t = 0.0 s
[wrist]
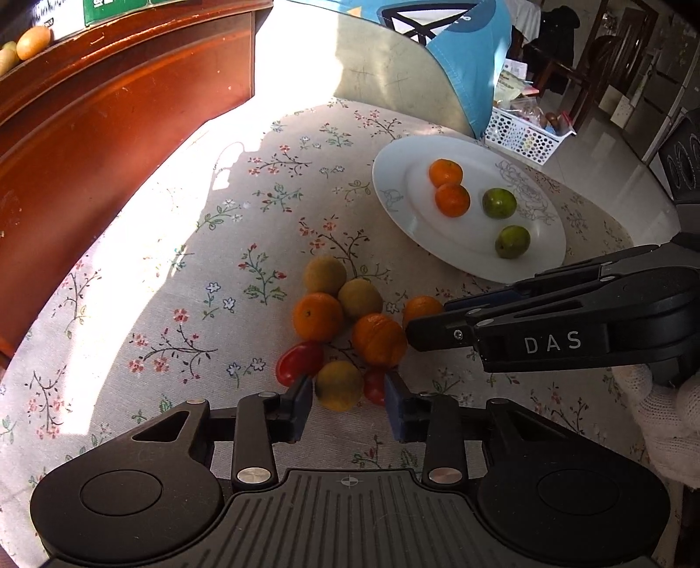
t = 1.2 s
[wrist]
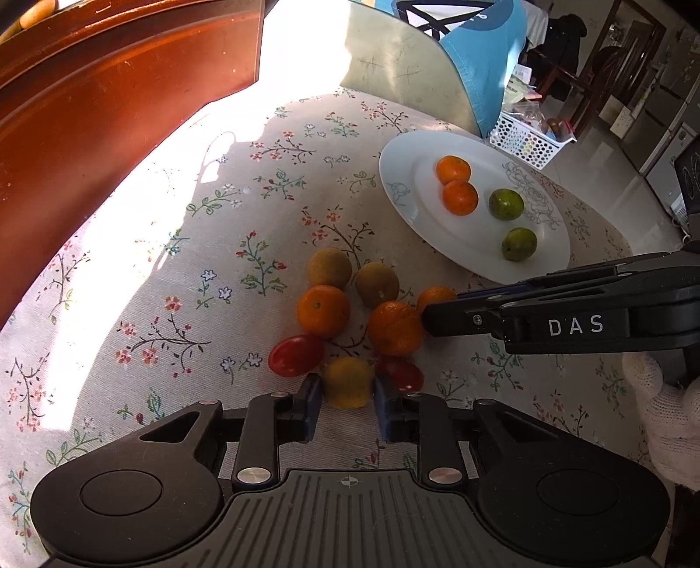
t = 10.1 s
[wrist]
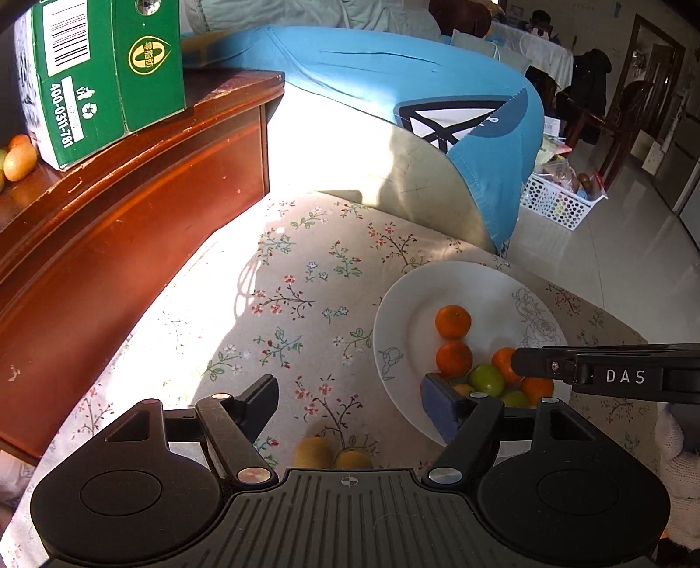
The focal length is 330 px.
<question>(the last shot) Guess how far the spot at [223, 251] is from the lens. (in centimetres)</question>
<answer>Roughly 33.4 centimeters.</answer>
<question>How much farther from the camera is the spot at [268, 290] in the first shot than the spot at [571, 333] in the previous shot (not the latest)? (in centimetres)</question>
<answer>12.2 centimeters.</answer>
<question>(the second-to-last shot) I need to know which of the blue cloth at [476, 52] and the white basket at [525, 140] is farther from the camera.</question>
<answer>The white basket.</answer>
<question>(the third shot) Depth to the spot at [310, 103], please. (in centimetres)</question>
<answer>Roughly 32.8 centimeters.</answer>
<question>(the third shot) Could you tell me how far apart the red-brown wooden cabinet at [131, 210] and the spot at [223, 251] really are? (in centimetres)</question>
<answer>Roughly 12.1 centimeters.</answer>
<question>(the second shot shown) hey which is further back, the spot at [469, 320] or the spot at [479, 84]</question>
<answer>The spot at [479, 84].</answer>
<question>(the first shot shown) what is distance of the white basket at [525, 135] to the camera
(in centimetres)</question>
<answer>Roughly 101.0 centimeters.</answer>
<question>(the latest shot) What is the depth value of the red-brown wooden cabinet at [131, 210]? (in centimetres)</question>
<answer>Roughly 22.4 centimeters.</answer>
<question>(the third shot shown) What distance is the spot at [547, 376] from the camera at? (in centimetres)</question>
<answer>Roughly 16.8 centimeters.</answer>
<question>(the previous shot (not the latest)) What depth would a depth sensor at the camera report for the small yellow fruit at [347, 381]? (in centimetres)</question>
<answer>Roughly 14.6 centimeters.</answer>
